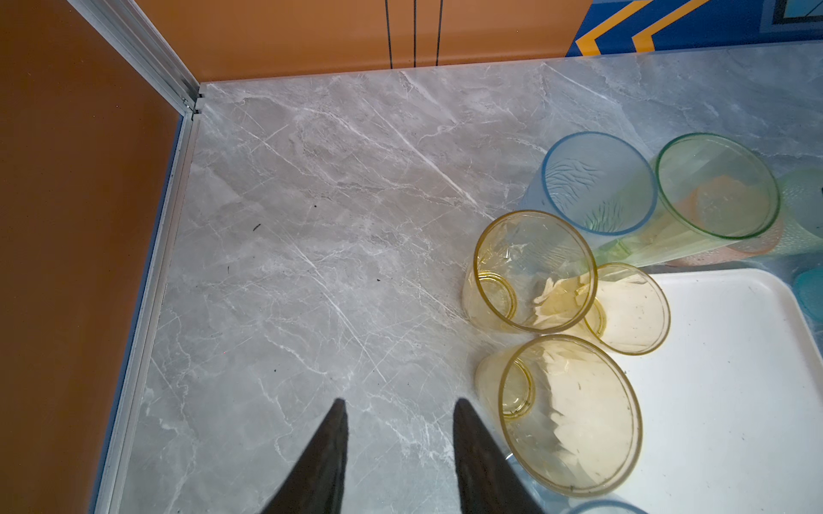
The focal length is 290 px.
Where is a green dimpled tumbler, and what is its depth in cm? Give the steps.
Position in the image: (718, 206)
Edges: (665, 146), (695, 253)
Apparent span = √((695 - 665)² + (253 - 146)²) = 111 px
True span ≈ 8.1 cm
Distance = focal length · true span / apparent span = 290 · 8.1 / 111 = 21.2 cm
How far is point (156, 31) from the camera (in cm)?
40.3
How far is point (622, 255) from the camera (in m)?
0.275
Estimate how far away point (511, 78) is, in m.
0.425
